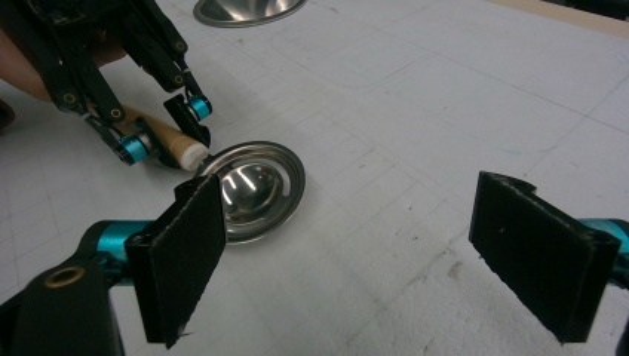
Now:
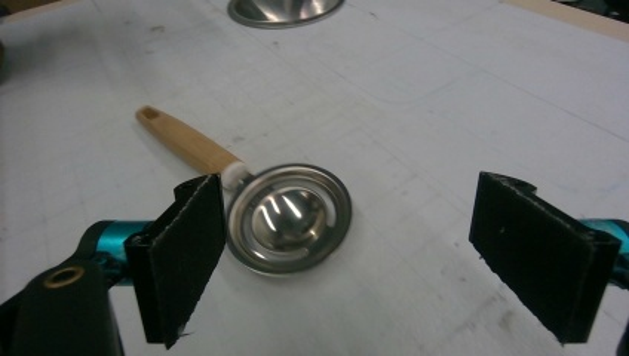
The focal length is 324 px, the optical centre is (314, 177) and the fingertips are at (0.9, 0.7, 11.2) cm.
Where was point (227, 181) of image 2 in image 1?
[187, 163]
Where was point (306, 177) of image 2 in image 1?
[263, 153]
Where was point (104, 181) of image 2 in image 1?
[71, 176]
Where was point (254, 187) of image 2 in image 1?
[213, 167]
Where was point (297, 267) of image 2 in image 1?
[254, 235]
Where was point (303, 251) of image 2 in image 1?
[260, 220]
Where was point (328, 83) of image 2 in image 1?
[290, 73]
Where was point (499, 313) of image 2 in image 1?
[448, 265]
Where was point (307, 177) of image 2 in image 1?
[264, 153]
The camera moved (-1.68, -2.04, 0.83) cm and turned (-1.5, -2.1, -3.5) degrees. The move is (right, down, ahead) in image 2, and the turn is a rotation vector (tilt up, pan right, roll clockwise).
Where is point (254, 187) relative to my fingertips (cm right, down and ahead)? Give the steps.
Same point in image 1: (213, 167)
Lens distortion: small
Corrected for the turn = (213, 167) rotated by (1.5, 2.1, 3.5) degrees = (227, 153)
Disparity in y = 153 - 187 = -34 px
Pixels from centre = 153 - 177 = -24 px
Depth = (focal length * move down - pixels from centre * move ahead) / disparity = (324 * (-2.04) - (-24) * 0.83) / (-34) = (-660.96 - (-19.92)) / (-34) = -641.04 / (-34) = 18.9 cm
Right of the camera = (x - centre x) * depth / focal length = (254 - 314) * 18.9 / 324 = -3.5 cm
Down from the camera = (y - centre y) * depth / focal length = (187 - 177) * 18.9 / 324 = 0.6 cm
Offset = (right, down, depth) - fingertips = (-3.5, 0.6, 18.9) - (0.9, 0.7, 11.2) = (-4.4, -0.1, 7.7) cm
Between the fingers? no
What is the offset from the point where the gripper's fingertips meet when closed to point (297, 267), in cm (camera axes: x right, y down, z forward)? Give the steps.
Same point in image 1: (254, 235)
Lens distortion: small
Corrected for the turn = (254, 235) rotated by (1.5, 2.1, 3.5) degrees = (263, 223)
Disparity in y = 223 - 267 = -44 px
Pixels from centre = 223 - 177 = 46 px
Depth = (focal length * move down - pixels from centre * move ahead) / disparity = (324 * (-2.04) - 46 * 0.83) / (-44) = (-660.96 - 38.18) / (-44) = -699.14 / (-44) = 15.9 cm
Right of the camera = (x - centre x) * depth / focal length = (297 - 314) * 15.9 / 324 = -0.8 cm
Down from the camera = (y - centre y) * depth / focal length = (267 - 177) * 15.9 / 324 = 4.4 cm
Offset = (right, down, depth) - fingertips = (-0.8, 4.4, 15.9) - (0.9, 0.7, 11.2) = (-1.7, 3.7, 4.7) cm
Between the fingers? no
